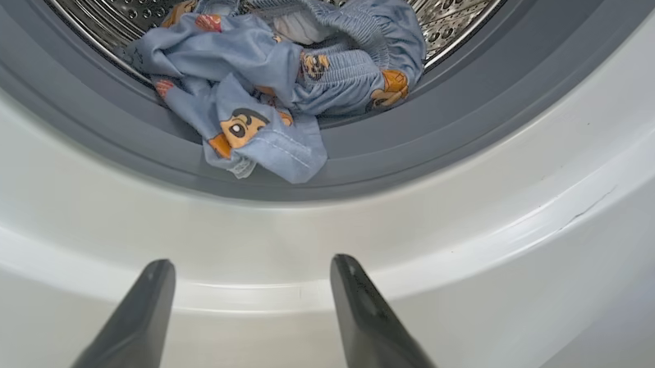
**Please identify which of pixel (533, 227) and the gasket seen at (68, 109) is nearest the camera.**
gasket seen at (68, 109)

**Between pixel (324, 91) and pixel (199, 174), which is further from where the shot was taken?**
pixel (324, 91)

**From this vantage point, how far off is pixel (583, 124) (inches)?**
8.9

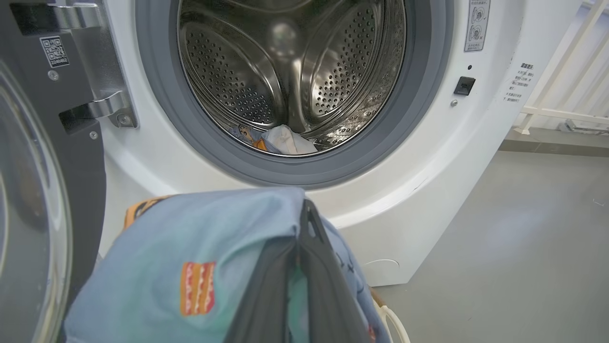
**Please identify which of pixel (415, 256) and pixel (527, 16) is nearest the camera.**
pixel (527, 16)

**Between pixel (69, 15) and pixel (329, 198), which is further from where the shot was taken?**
pixel (329, 198)

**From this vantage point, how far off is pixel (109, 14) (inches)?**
7.1

